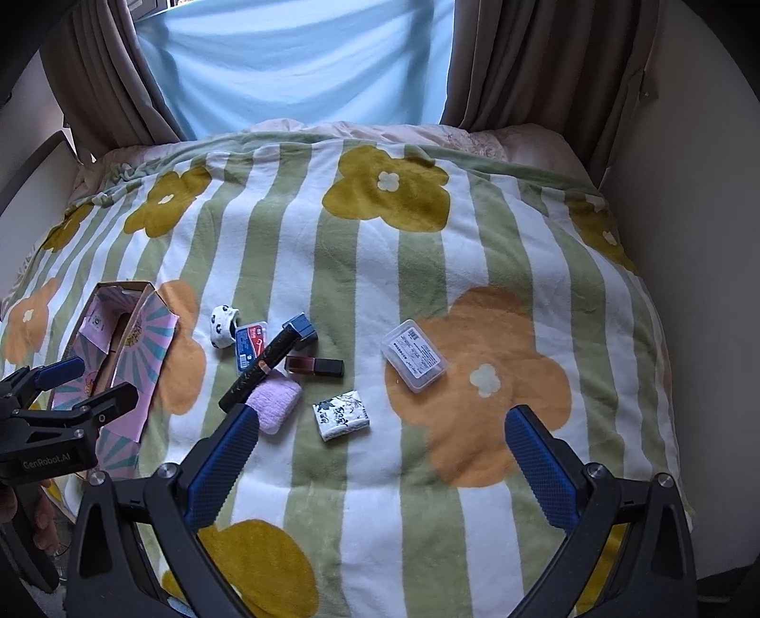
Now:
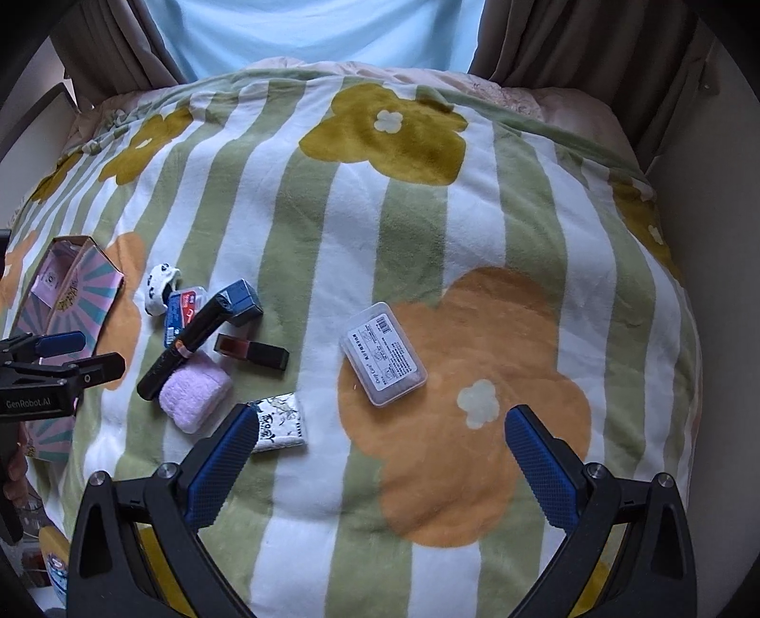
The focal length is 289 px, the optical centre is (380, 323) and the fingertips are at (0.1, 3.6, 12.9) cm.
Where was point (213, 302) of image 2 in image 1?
[288, 329]
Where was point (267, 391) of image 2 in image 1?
[332, 393]
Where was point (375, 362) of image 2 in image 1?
[412, 360]
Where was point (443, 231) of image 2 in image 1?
[444, 266]
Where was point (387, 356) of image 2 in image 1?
[419, 355]
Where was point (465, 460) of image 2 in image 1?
[484, 419]
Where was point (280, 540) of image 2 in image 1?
[358, 505]
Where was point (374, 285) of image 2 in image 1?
[400, 310]
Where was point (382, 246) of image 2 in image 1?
[402, 281]
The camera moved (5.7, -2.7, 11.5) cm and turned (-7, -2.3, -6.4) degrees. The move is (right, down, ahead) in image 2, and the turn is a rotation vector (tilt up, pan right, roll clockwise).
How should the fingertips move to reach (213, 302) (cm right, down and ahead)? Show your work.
In image 1: (288, 329)
Lens distortion: too large to triangulate
Depth ~ 23.4 cm
Right of the camera ~ -15.3 cm
Down from the camera ~ -2.0 cm
From the fingertips = (right, down, depth) - fingertips = (-15.3, -2.0, 23.4) - (0.1, 3.6, 12.9) = (-15.4, -5.6, 10.5) cm
Between the fingers? no
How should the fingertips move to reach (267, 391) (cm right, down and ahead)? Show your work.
In image 1: (332, 393)
Lens distortion: too large to triangulate
Depth ~ 26.9 cm
Right of the camera ~ -11.4 cm
Down from the camera ~ 6.8 cm
From the fingertips = (right, down, depth) - fingertips = (-11.4, 6.8, 26.9) - (0.1, 3.6, 12.9) = (-11.5, 3.2, 14.0) cm
Between the fingers? no
